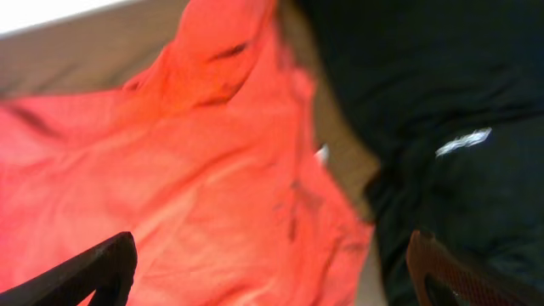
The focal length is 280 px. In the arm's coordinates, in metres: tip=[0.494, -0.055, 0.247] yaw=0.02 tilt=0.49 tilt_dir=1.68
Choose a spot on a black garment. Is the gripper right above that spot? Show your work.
Black garment: pixel (433, 60)
Spot straight below the gripper: (279, 192)
Error right in the picture ≈ 0.188 m
Error up in the picture ≈ 0.163 m
Picture right, in the arm's axes = (cos(yaw), sin(yaw)) = (cos(0.02), sin(0.02)) = (1.000, 0.020)
Picture up, in the arm's axes = (-sin(yaw), cos(yaw)) = (-0.020, 1.000)
Move = error right · picture right + error up · picture up = 0.188 · (1.000, 0.020) + 0.163 · (-0.020, 1.000) = (0.185, 0.167) m
New position = tip + move = (0.494, -0.055) + (0.185, 0.167) = (0.679, 0.112) m
Distance to move = √(0.185² + 0.167²) = 0.249 m
Lined up (within 0.02 m)? 0.249 ≥ 0.02, so no
